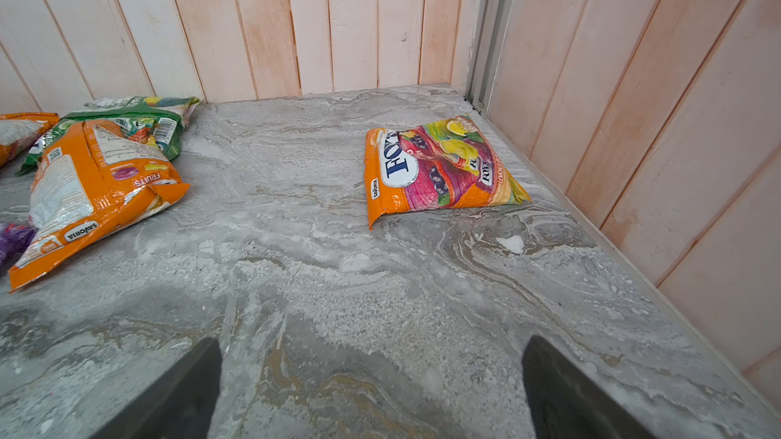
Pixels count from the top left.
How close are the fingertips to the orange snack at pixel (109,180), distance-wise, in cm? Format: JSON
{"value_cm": 28.7}
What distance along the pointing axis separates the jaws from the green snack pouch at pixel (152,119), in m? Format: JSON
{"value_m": 0.271}
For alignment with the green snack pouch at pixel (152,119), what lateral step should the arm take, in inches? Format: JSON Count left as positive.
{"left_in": 9.8}
